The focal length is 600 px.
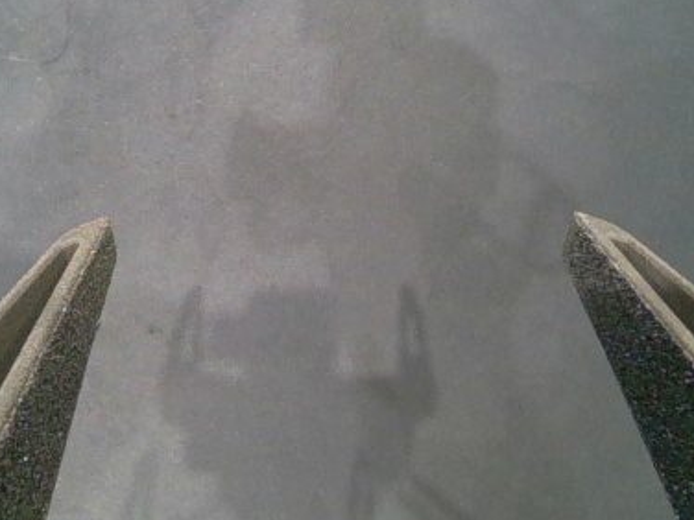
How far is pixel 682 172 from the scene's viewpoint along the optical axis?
1.036 ft

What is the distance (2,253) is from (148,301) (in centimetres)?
7.4

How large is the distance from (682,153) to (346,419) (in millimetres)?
214

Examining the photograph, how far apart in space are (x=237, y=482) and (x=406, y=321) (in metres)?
0.11

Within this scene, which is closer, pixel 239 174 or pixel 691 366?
pixel 691 366

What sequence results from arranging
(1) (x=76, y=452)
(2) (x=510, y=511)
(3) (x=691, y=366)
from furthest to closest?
(2) (x=510, y=511) > (1) (x=76, y=452) > (3) (x=691, y=366)

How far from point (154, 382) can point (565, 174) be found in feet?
0.74

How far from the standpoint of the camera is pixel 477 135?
0.993 feet

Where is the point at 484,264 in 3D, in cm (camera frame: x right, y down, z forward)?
(6.6, 0.2, 30.2)

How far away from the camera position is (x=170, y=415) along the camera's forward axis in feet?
0.92

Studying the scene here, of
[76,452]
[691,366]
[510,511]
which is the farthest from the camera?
[510,511]

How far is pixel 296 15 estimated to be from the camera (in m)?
0.29

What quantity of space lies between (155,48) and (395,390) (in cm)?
20.3

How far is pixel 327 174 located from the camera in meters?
0.29

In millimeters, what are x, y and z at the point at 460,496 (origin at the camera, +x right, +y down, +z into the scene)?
(54, 116, 297)

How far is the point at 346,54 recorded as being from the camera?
0.967 ft

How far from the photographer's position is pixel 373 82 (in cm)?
29.6

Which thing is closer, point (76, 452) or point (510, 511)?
point (76, 452)

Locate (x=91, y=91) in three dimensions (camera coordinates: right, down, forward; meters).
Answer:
(-0.124, -0.082, 0.279)

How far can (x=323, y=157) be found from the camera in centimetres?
29.2

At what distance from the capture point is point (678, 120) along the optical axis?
12.45 inches

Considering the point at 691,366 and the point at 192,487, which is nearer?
the point at 691,366

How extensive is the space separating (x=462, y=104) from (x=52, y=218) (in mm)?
207
